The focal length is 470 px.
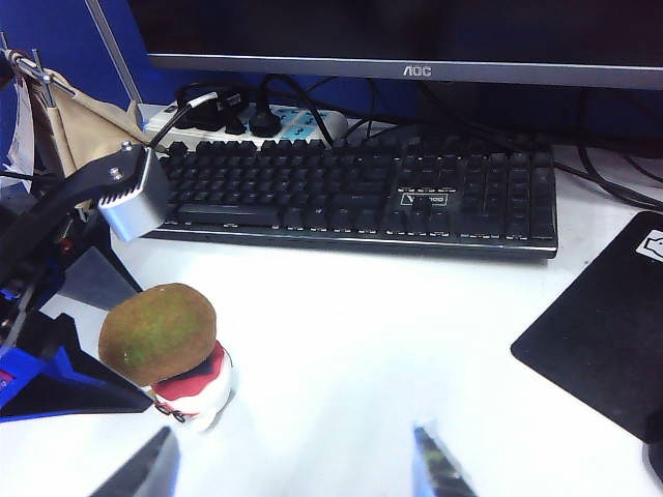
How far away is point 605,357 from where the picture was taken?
33.1 centimetres

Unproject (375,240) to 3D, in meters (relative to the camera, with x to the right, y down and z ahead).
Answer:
(0.034, -0.006, 0.419)

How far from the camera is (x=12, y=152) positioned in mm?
589

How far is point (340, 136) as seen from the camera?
22.92 inches

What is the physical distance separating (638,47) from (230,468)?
1.294 feet

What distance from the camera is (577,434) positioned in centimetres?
29.7

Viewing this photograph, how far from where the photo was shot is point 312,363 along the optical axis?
0.365 metres

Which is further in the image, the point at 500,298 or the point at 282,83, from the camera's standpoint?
the point at 282,83

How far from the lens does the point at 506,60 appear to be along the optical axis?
1.188ft

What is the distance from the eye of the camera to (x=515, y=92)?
1.697 ft

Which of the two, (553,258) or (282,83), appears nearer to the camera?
(553,258)

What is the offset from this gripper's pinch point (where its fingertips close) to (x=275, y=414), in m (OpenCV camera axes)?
(-0.036, 0.083, 0.243)

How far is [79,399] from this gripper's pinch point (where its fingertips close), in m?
0.209

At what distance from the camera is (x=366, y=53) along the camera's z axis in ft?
1.337

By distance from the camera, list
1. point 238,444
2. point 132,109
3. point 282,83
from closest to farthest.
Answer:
1. point 238,444
2. point 282,83
3. point 132,109

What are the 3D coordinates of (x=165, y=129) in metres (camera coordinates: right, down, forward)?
(-0.201, -0.137, 0.552)

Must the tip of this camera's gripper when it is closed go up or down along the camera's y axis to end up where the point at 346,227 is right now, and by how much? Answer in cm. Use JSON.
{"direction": "up", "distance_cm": 5.5}

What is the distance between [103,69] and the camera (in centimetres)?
75.3

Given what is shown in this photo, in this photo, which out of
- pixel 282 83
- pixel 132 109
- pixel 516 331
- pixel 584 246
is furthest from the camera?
pixel 132 109

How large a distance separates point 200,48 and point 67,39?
1.173ft

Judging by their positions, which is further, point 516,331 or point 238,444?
point 516,331

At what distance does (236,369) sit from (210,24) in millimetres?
325

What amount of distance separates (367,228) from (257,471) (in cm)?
21.4

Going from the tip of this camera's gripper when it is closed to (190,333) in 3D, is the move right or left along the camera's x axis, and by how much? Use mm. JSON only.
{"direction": "left", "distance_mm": 81}

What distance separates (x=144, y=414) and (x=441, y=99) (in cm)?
38.6

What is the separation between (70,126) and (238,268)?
0.764 ft

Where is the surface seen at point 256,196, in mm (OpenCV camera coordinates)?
(-82, -52, 477)
